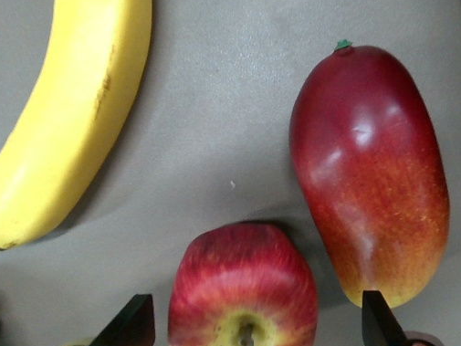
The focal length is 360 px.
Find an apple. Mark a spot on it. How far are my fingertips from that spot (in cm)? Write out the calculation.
Where the fingertips would meet: pixel (259, 300), depth ~ 16.4 cm
Apple: pixel (244, 312), depth ~ 13.3 cm
Ahead = object depth - fingertip depth = 13.3 - 16.4 = -3.1 cm
Right of the fingertips ~ -0.4 cm
Down from the fingertips ~ -0.7 cm
Straight-line distance = sqrt(ahead**2 + right**2 + down**2) = sqrt((-3.1)**2 + (-0.4)**2 + (-0.7)**2) = 3.2 cm
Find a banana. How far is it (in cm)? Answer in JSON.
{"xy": [58, 143], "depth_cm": 15.2}
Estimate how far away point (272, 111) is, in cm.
18.6
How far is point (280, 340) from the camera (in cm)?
13.7
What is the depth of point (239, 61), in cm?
18.2
